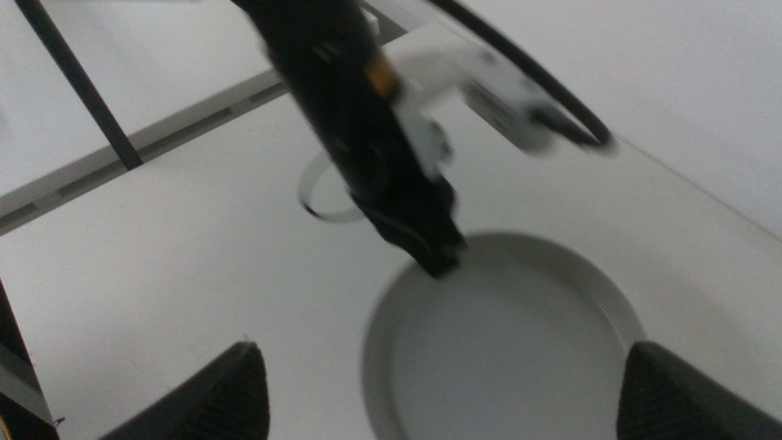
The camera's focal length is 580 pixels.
(1) How far is the grey bowl near (516, 347) from where the picture was taken?
Solution: I'd say 0.484 m.
(2) How big is the sideways gap from the hand to the grey bowl near (516, 347), and which way?
Solution: 0.081 m right, approximately.
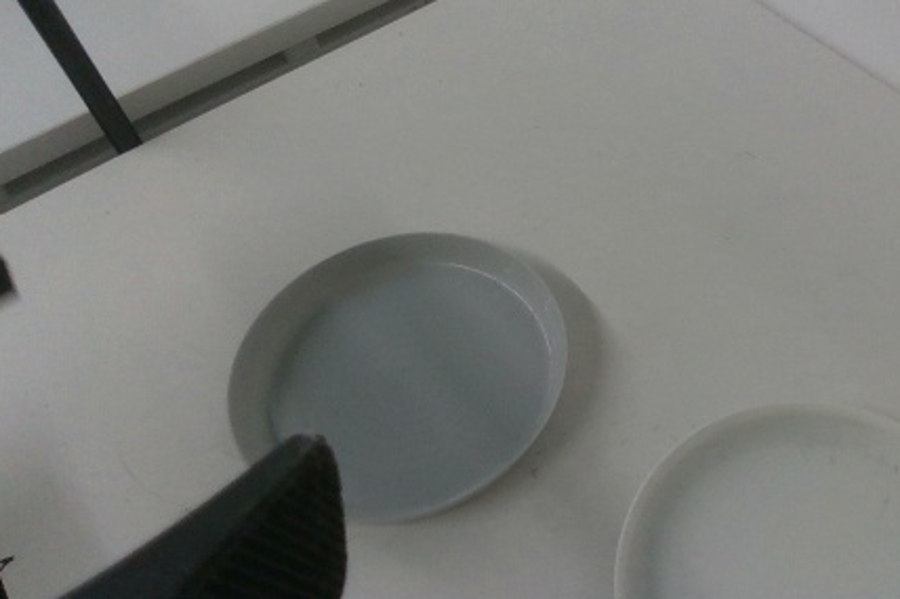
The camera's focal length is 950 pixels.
(3) How far is the white bowl near (791, 530) from where the picture was taken?
Solution: I'd say 0.457 m.
(4) How big is the sideways gap from the hand to the white bowl near (791, 530), and which way?
Solution: 0.096 m right, approximately.
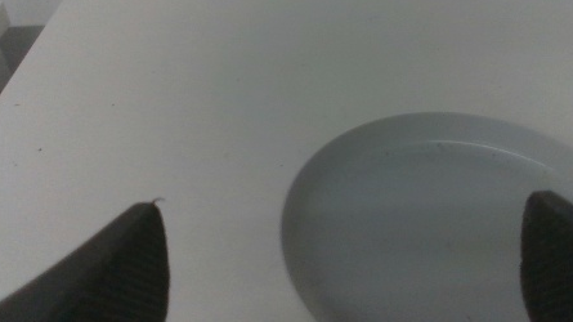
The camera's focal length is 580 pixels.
(5) How far is the grey bowl near (468, 208) from where the picture was taken?
Solution: I'd say 0.323 m.
(6) How big is the sideways gap from the hand to the grey bowl near (468, 208), and which way?
Solution: 0.074 m right, approximately.
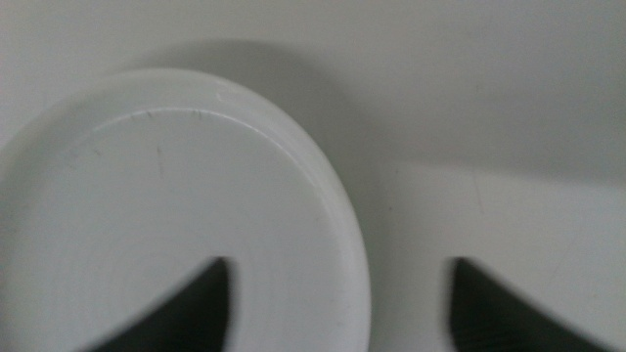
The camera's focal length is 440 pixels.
(7) How far is the white bowl near (147, 216) from where the picture was taken?
Solution: I'd say 0.198 m.
(8) How big is the sideways gap from the hand to the white bowl near (147, 216), and which way?
Solution: 0.080 m left, approximately.
